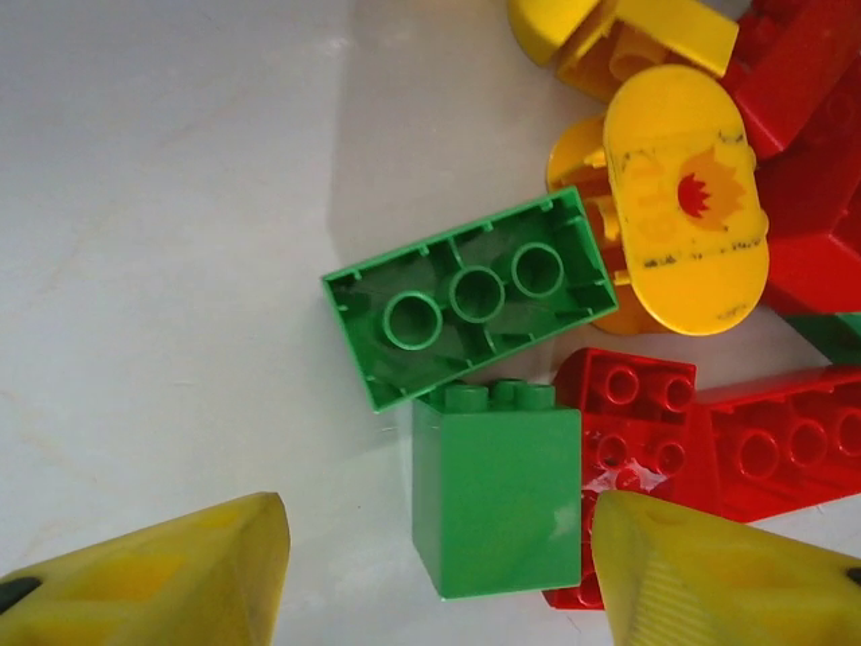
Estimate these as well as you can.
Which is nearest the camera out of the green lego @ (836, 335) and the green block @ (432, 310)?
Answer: green block
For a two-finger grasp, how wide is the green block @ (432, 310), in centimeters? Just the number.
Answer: 3.2
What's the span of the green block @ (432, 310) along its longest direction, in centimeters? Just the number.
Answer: 6.3
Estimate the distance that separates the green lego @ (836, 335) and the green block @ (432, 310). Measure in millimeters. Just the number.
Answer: 127
